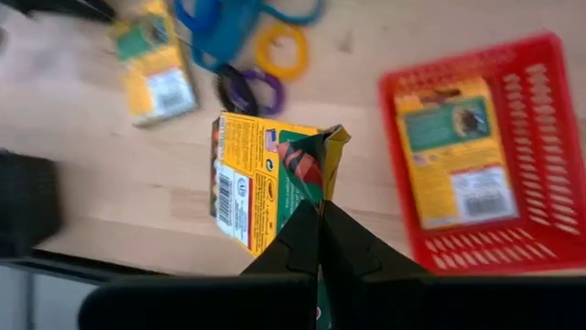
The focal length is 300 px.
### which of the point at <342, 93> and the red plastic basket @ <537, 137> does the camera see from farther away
The point at <342, 93>.

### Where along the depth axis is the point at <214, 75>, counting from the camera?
0.289 meters.

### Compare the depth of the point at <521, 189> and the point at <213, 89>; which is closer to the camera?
The point at <521, 189>.

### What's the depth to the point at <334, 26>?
0.266 meters.

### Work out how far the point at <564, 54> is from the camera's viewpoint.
0.234 meters.

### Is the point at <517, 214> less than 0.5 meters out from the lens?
Yep.

